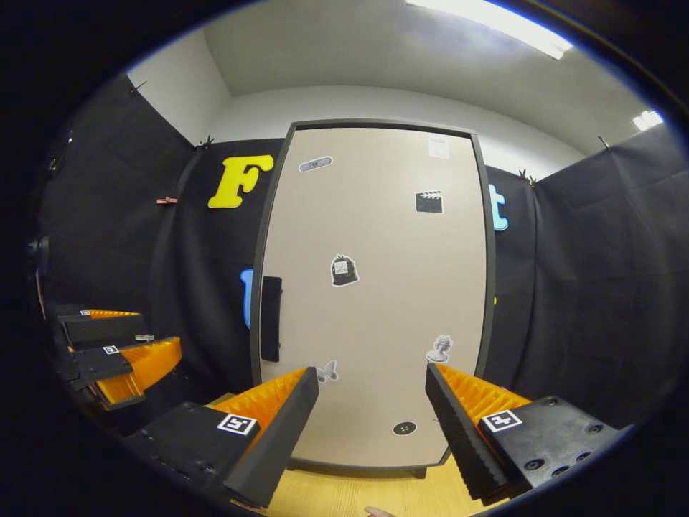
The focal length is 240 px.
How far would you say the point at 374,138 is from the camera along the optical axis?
14.21 inches

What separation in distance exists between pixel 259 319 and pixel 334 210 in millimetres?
226

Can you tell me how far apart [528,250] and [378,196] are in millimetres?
910

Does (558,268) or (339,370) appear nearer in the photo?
(339,370)

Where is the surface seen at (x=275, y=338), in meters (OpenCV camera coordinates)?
(-0.107, 0.137, 0.323)

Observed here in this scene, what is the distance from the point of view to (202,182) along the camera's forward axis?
0.883 meters

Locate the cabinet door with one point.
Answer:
(380,322)

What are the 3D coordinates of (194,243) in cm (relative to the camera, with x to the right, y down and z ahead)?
(-63.8, -7.7, 83.1)

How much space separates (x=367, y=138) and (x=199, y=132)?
1.162m

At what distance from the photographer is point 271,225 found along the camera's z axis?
36.5cm

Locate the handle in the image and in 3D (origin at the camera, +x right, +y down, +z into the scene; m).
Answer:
(271, 319), at (-0.113, 0.104, 0.331)

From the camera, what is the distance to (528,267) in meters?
0.795

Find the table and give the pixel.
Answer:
(352, 496)

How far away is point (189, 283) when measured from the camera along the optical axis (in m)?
0.803

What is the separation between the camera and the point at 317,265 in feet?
1.106

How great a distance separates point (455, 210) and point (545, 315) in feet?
2.815

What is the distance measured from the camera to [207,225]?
85.0cm

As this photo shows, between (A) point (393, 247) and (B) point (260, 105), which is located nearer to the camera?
(A) point (393, 247)

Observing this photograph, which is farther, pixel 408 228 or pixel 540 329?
pixel 540 329

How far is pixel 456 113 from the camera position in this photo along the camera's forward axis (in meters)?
1.017
